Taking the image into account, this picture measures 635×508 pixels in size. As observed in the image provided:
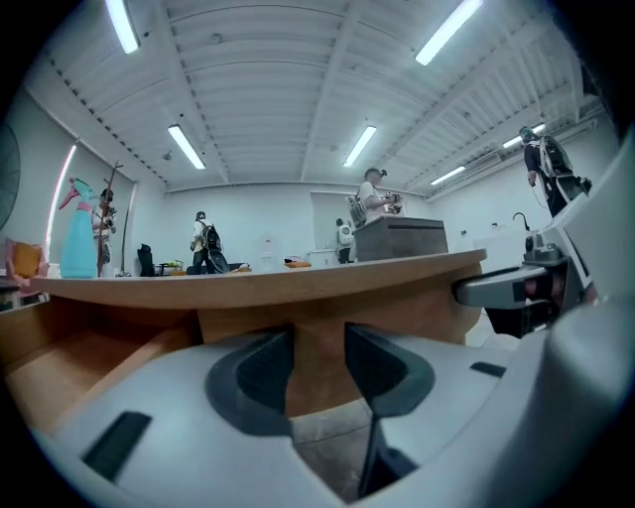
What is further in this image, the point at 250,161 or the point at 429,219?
the point at 250,161

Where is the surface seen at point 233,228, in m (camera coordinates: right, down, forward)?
(-1.977, -0.583, 3.238)

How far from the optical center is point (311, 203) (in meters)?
3.81

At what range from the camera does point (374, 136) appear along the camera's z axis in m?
2.40

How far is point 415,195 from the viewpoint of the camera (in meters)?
4.78

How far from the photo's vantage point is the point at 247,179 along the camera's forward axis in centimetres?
330.9

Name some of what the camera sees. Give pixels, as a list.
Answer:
- distant people (202, 243)

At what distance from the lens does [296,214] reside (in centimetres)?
366.4

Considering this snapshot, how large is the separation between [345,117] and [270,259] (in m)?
3.08

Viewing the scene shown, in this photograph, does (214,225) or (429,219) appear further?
(214,225)

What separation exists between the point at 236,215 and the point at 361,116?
3314 mm

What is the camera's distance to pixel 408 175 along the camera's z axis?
3788mm

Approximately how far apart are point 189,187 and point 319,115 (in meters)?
3.50

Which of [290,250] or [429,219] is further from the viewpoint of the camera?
[290,250]

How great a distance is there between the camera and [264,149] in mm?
2557

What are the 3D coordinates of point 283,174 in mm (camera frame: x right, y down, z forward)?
(-876, -2031, 3516)

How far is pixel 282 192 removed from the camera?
3631 mm

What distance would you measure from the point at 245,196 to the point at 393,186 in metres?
4.43
